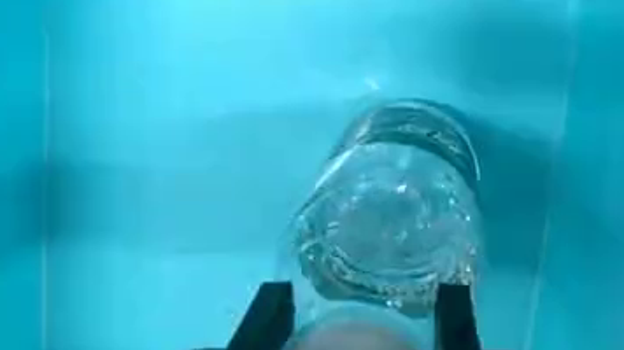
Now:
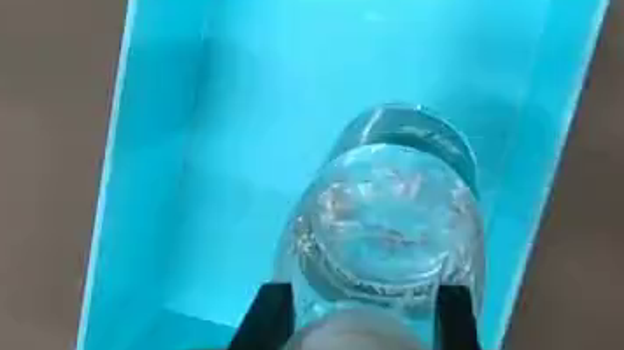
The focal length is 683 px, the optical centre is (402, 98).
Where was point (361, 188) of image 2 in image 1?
moved
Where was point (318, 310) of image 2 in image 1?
moved
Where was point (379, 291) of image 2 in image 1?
moved
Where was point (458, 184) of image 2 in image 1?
moved
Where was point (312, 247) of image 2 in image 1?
moved
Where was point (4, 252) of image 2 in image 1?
out of view
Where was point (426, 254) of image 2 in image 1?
moved
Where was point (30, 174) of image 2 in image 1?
out of view
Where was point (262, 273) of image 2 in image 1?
out of view
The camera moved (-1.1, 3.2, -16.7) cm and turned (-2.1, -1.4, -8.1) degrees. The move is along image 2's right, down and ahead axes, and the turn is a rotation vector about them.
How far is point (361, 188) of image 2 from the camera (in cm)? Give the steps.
Same point in image 1: it moved, so can't triangulate
Depth ~ 19.1 cm
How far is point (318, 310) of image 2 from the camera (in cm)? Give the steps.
Same point in image 1: it moved, so can't triangulate
Depth ~ 15.9 cm
